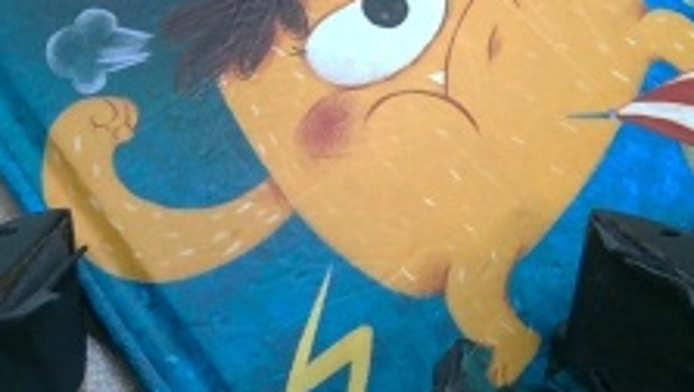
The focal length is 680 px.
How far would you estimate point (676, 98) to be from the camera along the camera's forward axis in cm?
13.3

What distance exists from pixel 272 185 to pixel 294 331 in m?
0.023

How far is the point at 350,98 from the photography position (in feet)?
0.380

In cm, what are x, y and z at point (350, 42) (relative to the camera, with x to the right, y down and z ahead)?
(0.0, -2.7, 12.3)

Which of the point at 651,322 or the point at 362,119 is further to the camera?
the point at 362,119

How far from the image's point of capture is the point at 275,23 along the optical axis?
0.121m

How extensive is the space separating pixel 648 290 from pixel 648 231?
1.0 centimetres

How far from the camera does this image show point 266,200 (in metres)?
0.102

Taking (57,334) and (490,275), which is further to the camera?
(490,275)

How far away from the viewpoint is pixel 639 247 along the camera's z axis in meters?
0.085

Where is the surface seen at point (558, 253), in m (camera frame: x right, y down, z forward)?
(0.033, 0.009, 0.108)

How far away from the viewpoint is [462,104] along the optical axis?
0.121 m

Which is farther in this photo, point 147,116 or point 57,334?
point 147,116

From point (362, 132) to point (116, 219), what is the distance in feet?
0.137

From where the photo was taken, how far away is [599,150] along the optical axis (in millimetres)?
121

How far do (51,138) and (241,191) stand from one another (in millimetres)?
30

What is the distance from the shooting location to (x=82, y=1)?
113 mm

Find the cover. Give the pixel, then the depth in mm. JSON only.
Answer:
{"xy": [434, 122], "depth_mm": 117}
